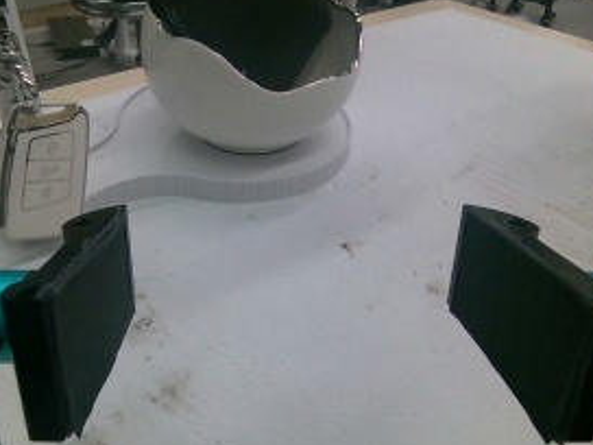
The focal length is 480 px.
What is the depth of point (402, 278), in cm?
25.0
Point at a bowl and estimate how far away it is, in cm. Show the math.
Pixel: (251, 46)
Edge pixels: (142, 61), (358, 61)
Size in the image = 358 - 142 = 216 px
True size ≈ 12.8 cm
Distance from the camera = focal length * true size / size in the image = 480 * 12.8 / 216 = 28.4 cm
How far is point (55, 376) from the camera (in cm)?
7.2
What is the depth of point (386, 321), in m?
0.23
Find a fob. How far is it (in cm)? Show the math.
Pixel: (40, 171)
Edge pixels: (35, 238), (45, 103)
Size in the image = sqrt((45 - 35)^2 + (238 - 103)^2) = 135 px
True size ≈ 6.9 cm
Distance from the camera = focal length * true size / size in the image = 480 * 6.9 / 135 = 24.5 cm
